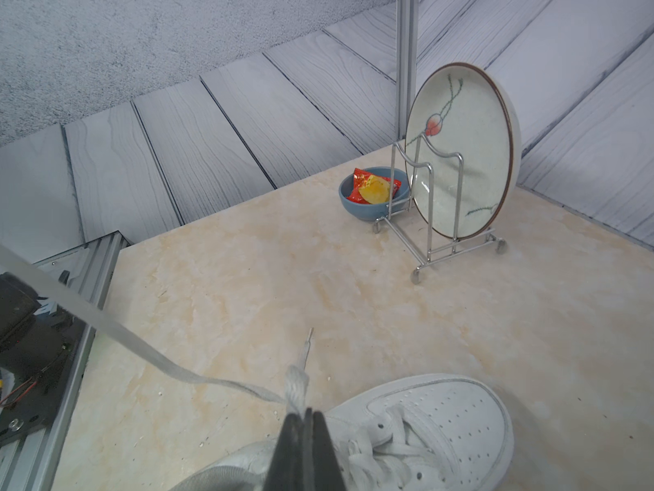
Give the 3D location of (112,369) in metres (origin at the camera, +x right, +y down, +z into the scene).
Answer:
(-0.284, 0.152, 0.331)

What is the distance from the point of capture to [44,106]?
443mm

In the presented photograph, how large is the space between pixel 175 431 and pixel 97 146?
50.7 centimetres

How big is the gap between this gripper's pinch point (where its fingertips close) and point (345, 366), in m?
0.21

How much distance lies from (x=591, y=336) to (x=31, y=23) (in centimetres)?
80.9

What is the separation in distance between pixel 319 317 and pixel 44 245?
0.62 metres

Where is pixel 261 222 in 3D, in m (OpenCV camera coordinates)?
(-0.125, -0.039, 0.512)

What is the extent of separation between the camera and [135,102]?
1.612ft

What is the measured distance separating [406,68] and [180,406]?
70.9 cm

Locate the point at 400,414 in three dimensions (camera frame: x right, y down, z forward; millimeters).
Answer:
(53, 115, 199)

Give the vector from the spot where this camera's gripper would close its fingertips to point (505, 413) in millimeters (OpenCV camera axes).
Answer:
(134, 57, 111)

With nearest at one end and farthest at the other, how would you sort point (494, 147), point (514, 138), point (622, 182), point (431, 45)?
point (514, 138) → point (494, 147) → point (622, 182) → point (431, 45)

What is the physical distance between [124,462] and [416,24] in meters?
0.80

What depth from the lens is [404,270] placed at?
377 millimetres

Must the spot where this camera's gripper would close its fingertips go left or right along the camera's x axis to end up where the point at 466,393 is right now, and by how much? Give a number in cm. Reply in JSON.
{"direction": "right", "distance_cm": 11.4}

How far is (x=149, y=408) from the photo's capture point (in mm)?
288

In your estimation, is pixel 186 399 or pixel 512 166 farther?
pixel 186 399

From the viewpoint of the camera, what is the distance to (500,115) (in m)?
0.26

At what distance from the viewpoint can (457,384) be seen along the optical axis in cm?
22.5

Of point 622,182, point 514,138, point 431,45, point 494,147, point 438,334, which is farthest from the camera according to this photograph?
point 431,45

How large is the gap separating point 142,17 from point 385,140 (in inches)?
21.28

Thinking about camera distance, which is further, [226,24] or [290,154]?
[290,154]

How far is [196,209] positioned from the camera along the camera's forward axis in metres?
0.62

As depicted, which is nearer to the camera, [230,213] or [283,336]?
[283,336]

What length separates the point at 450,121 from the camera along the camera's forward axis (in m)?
0.33

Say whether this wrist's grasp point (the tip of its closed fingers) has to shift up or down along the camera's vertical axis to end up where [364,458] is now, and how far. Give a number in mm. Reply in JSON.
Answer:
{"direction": "down", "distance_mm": 66}

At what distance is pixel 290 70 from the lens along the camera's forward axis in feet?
1.87
